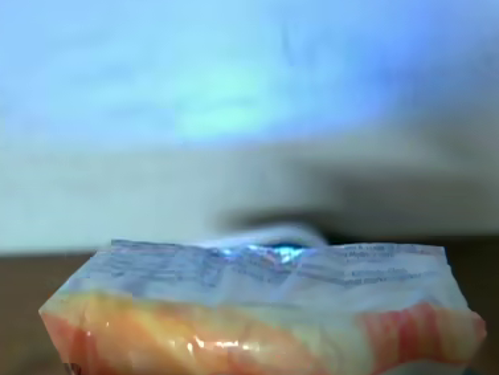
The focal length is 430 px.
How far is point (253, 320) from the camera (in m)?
0.060
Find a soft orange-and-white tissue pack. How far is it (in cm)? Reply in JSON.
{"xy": [260, 353], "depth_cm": 5.9}
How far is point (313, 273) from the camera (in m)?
0.071
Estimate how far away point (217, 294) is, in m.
0.064
